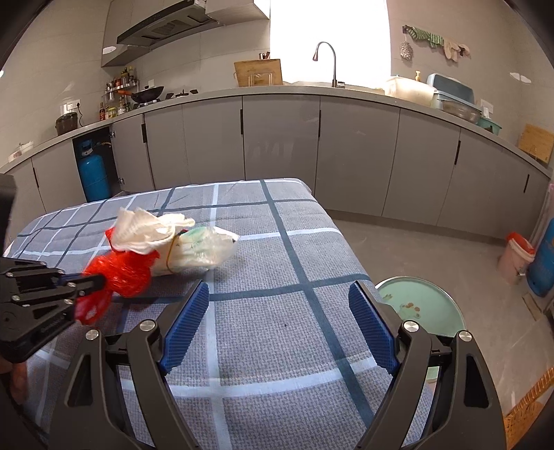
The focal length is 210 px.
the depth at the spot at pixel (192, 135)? about 120.3 centimeters
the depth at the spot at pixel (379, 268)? about 94.2 centimeters
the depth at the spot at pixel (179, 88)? about 154.4 centimeters
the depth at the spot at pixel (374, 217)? about 120.6 centimeters
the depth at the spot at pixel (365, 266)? about 95.4 centimeters
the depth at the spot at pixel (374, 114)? about 89.6 centimeters
